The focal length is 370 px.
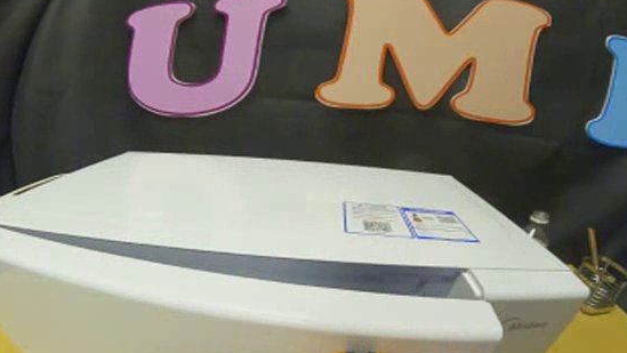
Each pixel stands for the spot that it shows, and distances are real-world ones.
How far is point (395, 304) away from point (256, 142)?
0.503 meters

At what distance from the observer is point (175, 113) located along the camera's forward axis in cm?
61.3

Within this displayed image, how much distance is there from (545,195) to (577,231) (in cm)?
12.8

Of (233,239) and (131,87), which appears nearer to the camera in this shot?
(233,239)

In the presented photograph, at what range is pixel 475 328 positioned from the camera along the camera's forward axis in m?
0.128

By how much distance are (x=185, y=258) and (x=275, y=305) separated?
7.1 cm

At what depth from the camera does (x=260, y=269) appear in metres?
0.182

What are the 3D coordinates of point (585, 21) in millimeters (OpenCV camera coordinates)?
(486, -364, 483)

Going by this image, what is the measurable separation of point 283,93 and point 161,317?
0.501 m

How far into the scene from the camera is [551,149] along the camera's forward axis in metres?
0.566

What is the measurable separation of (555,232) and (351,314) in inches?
25.81

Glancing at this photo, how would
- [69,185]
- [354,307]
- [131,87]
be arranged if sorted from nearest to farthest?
[354,307]
[69,185]
[131,87]

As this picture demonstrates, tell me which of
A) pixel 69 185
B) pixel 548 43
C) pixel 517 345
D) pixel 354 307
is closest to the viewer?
pixel 354 307

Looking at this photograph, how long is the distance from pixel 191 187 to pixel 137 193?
4.5cm

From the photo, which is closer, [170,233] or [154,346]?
[154,346]

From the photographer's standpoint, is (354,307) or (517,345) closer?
(354,307)

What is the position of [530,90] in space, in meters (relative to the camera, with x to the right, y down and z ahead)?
(0.371, -0.186, 0.543)

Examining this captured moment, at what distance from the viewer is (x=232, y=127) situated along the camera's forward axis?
24.00 inches

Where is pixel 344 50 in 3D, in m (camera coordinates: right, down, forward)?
(0.044, -0.232, 0.556)

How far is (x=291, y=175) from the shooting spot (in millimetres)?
342

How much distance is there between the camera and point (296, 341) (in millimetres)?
133

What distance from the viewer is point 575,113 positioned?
0.544 metres

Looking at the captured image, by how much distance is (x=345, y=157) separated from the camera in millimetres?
609
